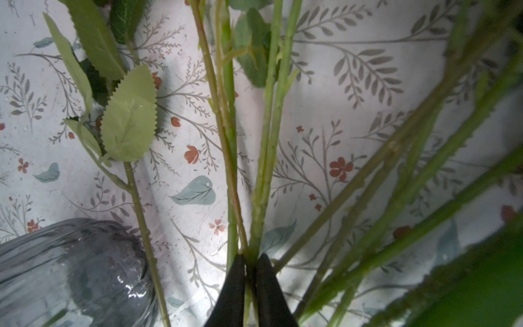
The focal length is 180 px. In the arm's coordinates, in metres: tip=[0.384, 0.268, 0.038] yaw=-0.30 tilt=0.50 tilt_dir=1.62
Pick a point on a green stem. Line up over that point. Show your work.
Green stem: at (262, 198)
Spot straight below the gripper: (251, 259)
Gap right in the picture ≈ 0.004 m
Gap up in the picture ≈ 0.027 m
Picture right, in the arm's axes = (cos(yaw), sin(yaw)) = (cos(-0.30), sin(-0.30)) = (0.955, -0.296)
Picture up, in the arm's axes = (-sin(yaw), cos(yaw)) = (0.296, 0.955)
Move = gap right · picture right + gap up · picture up = 0.004 · (0.955, -0.296) + 0.027 · (0.296, 0.955) = (0.012, 0.025) m
Goal = tip + move = (0.384, 0.268) + (0.012, 0.025) = (0.396, 0.293) m
Distance to move = √(0.012² + 0.025²) = 0.028 m
Lined up to begin with (within 0.02 m)? 0.028 ≥ 0.02, so no
